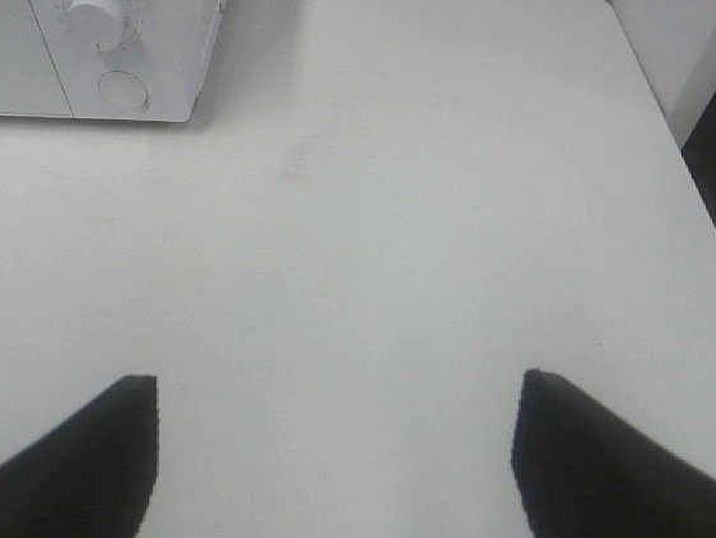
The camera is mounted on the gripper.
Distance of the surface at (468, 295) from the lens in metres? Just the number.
0.430
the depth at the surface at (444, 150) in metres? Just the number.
0.521
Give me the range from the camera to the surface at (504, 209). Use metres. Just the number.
0.482
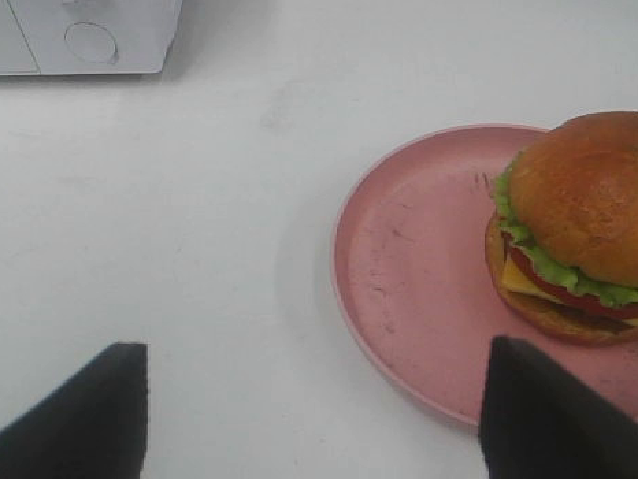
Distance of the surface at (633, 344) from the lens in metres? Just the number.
0.374
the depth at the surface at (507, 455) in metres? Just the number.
0.111
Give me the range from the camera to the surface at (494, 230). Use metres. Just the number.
0.389
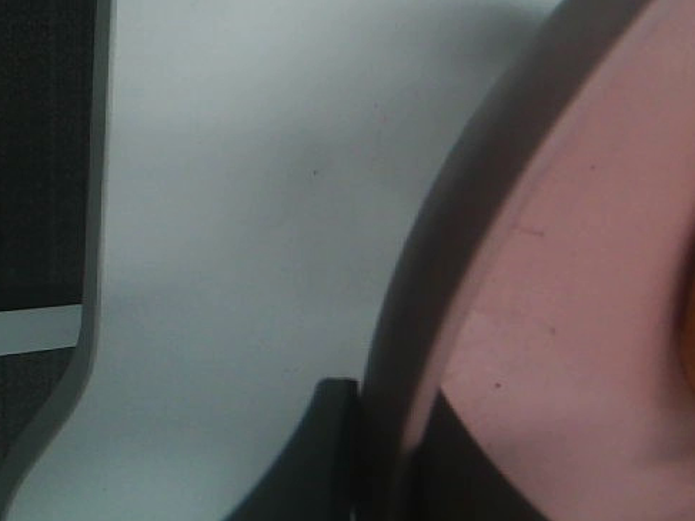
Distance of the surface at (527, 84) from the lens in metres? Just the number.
0.084
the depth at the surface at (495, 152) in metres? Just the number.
0.082
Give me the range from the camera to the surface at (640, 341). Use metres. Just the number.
0.127
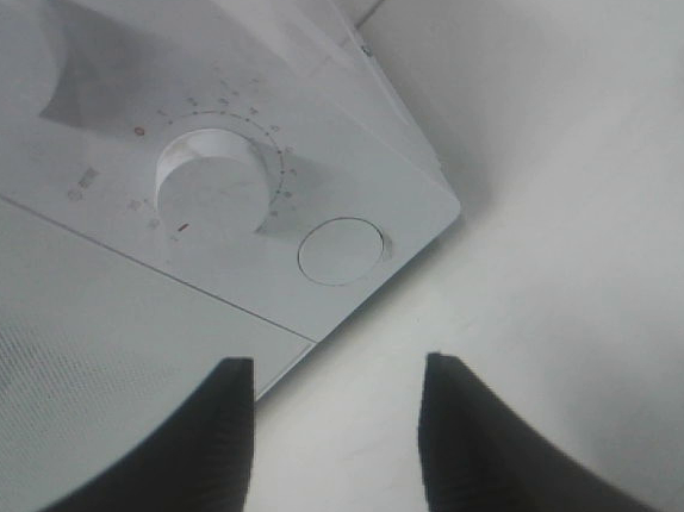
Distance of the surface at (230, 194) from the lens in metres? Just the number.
0.189
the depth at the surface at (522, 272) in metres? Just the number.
0.227
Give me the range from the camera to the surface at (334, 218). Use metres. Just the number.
0.225
